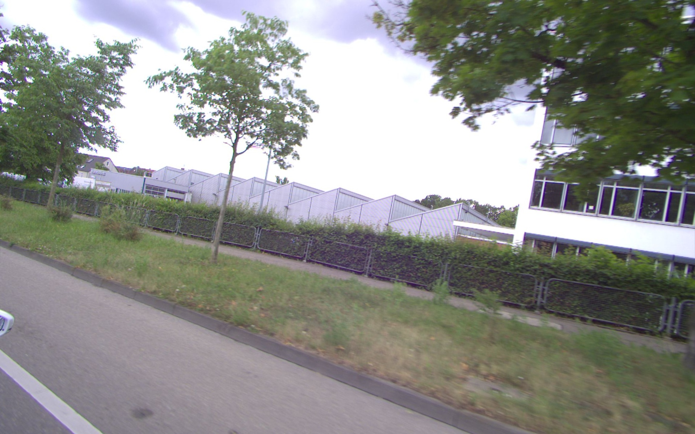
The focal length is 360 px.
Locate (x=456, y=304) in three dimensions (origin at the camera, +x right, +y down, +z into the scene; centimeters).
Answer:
(246, 171, 817)

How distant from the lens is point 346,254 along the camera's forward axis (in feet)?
39.9

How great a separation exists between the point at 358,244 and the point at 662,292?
7.86 m

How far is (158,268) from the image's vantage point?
22.7ft

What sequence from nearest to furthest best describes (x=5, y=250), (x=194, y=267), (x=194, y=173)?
(x=194, y=267)
(x=5, y=250)
(x=194, y=173)

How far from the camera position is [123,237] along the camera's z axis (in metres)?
9.47

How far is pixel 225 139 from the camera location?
8032 mm

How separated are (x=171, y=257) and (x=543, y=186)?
2047 cm

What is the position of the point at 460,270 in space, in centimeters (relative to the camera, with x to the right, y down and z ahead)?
(318, 120, 1019)

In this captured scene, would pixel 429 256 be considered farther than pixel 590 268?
Yes

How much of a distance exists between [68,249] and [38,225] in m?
3.99

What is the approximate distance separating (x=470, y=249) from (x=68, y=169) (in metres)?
33.4

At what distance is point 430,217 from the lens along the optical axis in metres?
44.8

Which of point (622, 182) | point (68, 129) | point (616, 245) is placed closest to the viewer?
point (622, 182)

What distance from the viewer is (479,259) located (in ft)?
32.8

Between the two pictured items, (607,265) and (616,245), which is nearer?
(607,265)

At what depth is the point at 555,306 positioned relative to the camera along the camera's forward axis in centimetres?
895

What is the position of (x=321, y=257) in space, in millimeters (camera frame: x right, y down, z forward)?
(-977, 1034, 12560)

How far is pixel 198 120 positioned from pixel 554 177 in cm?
730

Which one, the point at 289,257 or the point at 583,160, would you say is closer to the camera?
the point at 583,160

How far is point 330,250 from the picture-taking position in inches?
489

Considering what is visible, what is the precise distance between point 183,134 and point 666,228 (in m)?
22.3

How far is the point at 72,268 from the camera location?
6585mm
